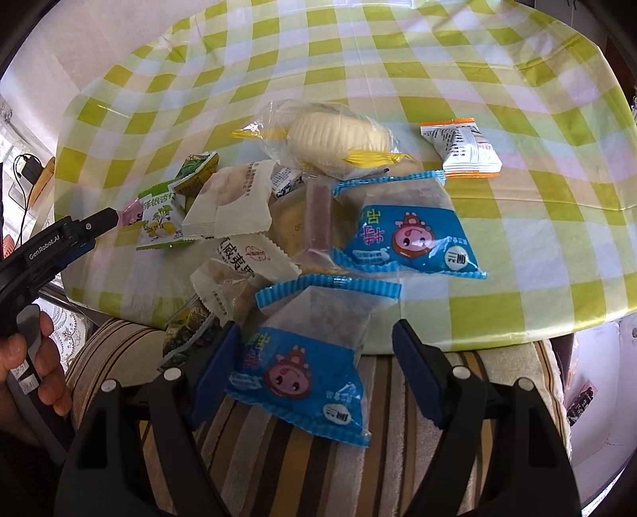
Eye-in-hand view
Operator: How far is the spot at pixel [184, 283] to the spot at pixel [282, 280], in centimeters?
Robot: Roughly 10 centimeters in a straight line.
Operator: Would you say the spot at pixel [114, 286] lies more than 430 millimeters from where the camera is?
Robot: no
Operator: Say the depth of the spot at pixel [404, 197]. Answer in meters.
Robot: About 0.12 meters.
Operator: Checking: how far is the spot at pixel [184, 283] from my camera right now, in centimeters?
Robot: Roughly 18 centimeters from the viewpoint.
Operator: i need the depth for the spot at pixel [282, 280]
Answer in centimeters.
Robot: Around 13 centimeters.
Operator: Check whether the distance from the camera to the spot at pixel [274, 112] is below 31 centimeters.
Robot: yes
